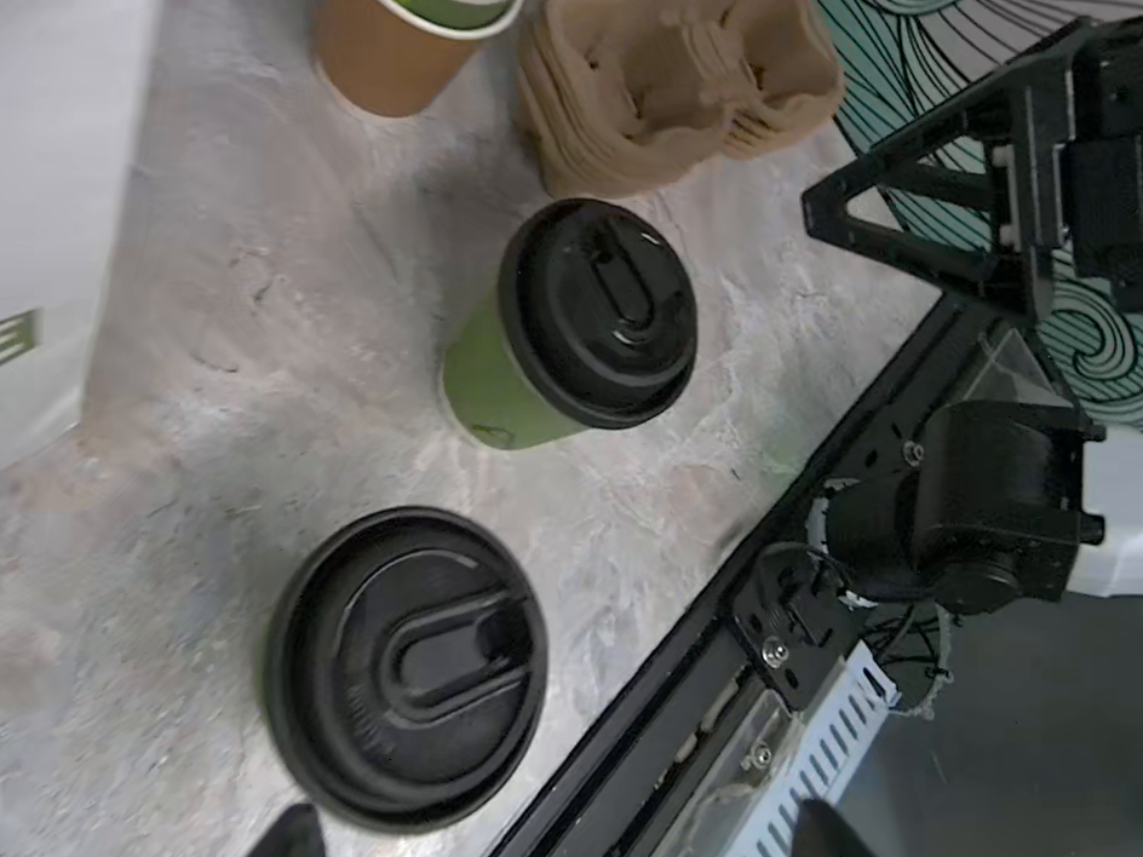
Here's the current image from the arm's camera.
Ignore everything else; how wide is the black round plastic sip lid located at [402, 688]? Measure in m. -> 0.081
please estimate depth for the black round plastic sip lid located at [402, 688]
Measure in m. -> 0.232
